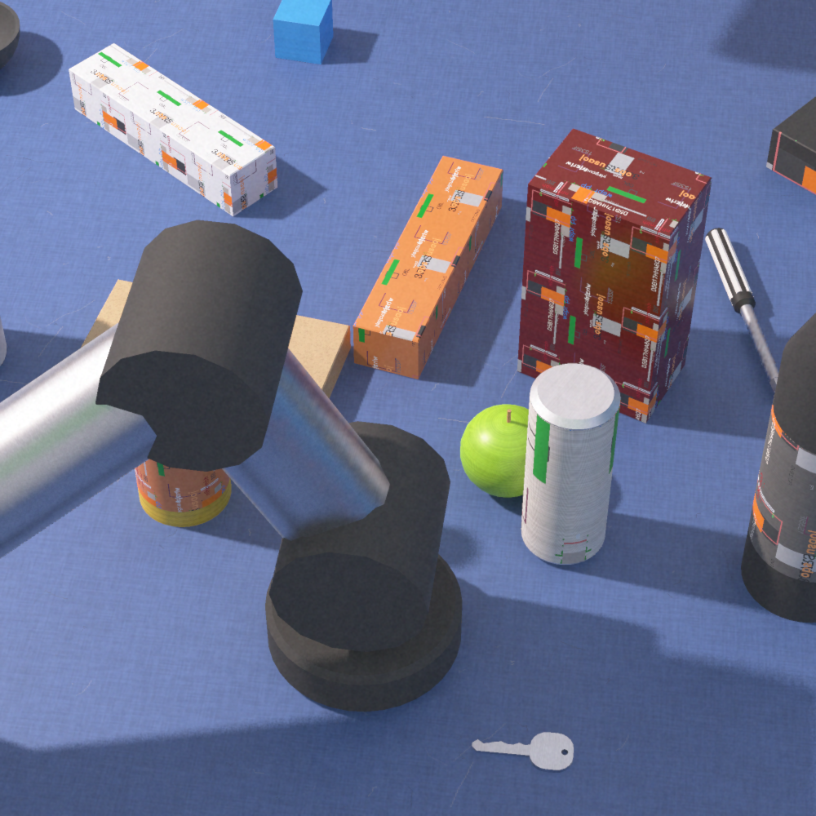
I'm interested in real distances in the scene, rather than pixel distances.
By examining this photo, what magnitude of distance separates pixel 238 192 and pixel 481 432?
31.6cm

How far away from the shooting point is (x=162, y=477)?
1238 mm

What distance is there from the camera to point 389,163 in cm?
151.4

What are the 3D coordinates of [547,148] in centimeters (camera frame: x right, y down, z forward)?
(10.7, -19.9, 152.6)

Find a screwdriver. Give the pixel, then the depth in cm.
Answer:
[741, 296], 139.3 cm

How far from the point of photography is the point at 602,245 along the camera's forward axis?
4.077 ft

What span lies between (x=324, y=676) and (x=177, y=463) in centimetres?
18.2

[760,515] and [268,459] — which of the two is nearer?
[268,459]

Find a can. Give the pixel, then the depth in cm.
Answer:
[569, 463], 117.6 cm

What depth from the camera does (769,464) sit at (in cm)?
115.5

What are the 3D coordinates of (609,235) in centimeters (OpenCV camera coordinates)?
(12.4, -10.7, 123.4)

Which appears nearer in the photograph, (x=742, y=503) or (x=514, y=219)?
(x=742, y=503)

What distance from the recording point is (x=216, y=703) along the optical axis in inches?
46.48

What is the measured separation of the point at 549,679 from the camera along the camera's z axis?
1.19 m

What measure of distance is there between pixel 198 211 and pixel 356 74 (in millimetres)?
199

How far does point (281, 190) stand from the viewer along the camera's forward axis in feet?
4.90

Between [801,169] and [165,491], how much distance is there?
553mm

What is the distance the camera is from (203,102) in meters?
1.50

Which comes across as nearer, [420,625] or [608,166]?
[420,625]
